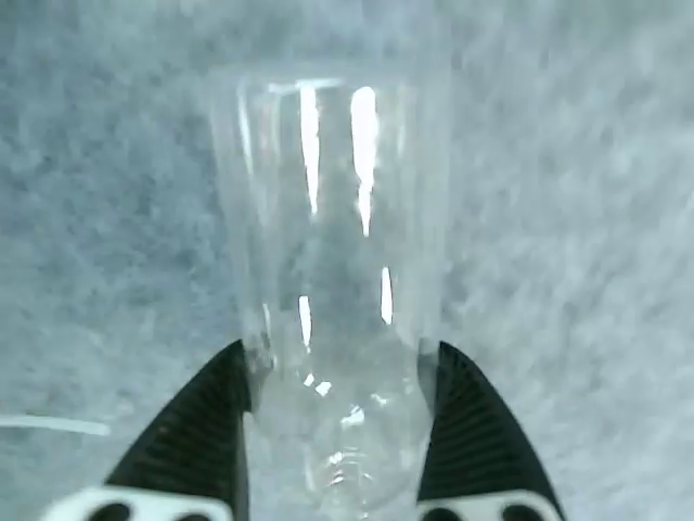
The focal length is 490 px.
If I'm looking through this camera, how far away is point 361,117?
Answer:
4.0 in
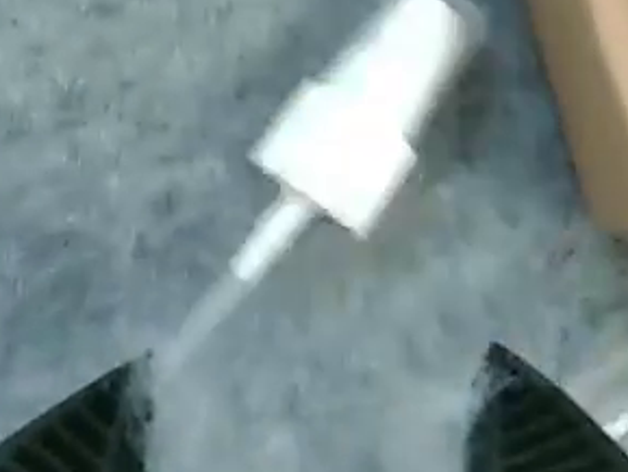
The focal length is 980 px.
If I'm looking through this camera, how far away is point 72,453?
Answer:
4.4 in
